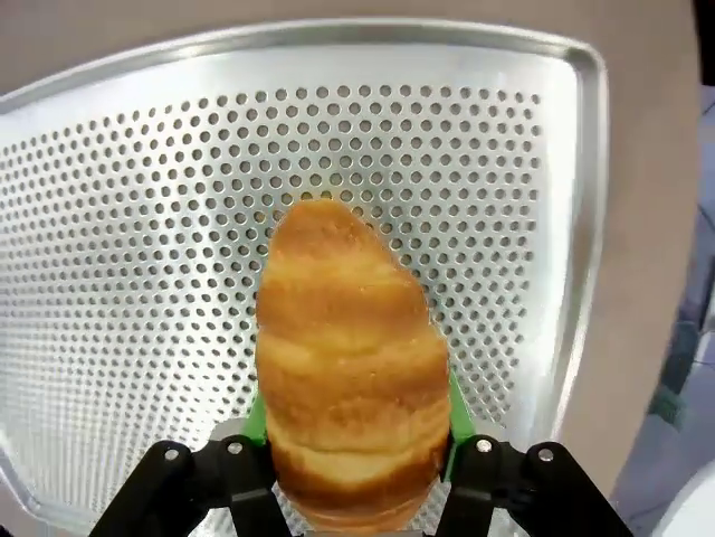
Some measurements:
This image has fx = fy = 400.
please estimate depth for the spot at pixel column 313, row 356 0.10 metres.
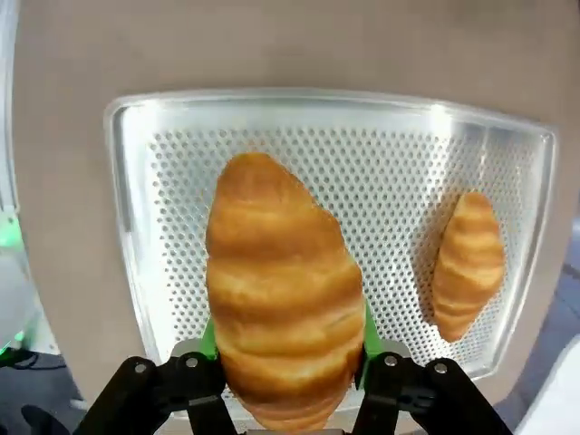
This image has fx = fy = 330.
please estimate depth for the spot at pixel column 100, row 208 0.23 metres.
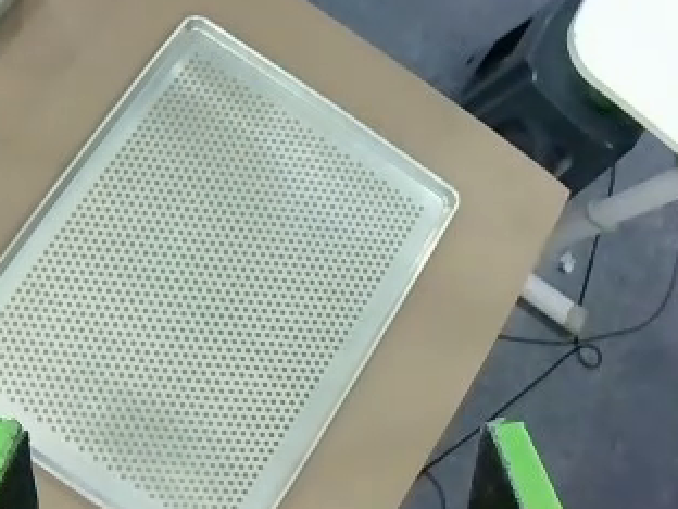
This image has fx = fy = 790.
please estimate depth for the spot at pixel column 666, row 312 1.81 metres.
